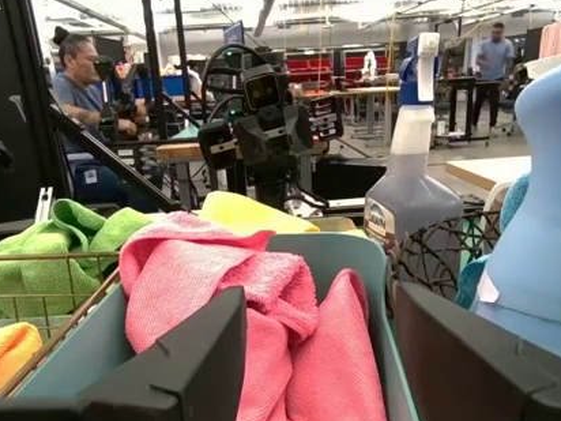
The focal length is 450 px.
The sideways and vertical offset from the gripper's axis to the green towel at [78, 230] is 194 mm left and 81 mm down.
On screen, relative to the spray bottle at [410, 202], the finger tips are lower.
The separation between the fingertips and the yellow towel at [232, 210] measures 421 mm.
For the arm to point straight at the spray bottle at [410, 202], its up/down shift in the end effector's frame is 64 mm down.
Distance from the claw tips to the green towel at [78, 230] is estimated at 359 mm.
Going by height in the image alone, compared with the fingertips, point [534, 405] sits lower.
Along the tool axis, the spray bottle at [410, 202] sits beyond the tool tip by 326 mm.
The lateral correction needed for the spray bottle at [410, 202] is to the right.
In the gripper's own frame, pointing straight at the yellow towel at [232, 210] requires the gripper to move down.
